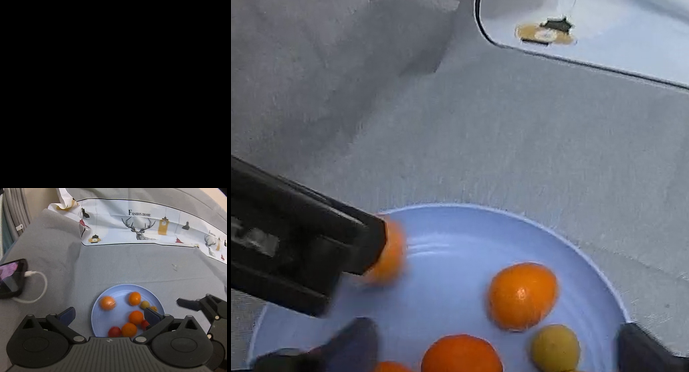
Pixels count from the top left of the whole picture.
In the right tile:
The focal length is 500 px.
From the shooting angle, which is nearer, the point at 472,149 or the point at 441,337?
the point at 441,337

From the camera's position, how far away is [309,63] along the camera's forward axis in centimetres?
33.0

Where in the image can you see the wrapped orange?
(388, 258)

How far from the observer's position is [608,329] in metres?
0.250

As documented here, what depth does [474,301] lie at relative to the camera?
0.283 metres

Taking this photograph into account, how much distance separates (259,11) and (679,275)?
329 millimetres

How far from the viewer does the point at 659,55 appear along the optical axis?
1.586 feet

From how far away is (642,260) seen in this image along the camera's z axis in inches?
12.14

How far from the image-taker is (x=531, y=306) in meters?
0.259

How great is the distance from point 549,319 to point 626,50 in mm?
335

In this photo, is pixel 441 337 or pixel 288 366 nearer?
pixel 288 366

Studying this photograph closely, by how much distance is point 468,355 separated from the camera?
232 mm

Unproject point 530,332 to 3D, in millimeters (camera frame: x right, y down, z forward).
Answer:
(38, 80, 266)

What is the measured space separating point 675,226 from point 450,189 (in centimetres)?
16.2

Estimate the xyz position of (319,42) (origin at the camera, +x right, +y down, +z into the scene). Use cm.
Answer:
(-9.9, -10.0, 33.4)

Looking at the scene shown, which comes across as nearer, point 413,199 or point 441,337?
point 441,337

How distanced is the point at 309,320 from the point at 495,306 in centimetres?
10.6

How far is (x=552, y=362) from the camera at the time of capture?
24.2 centimetres
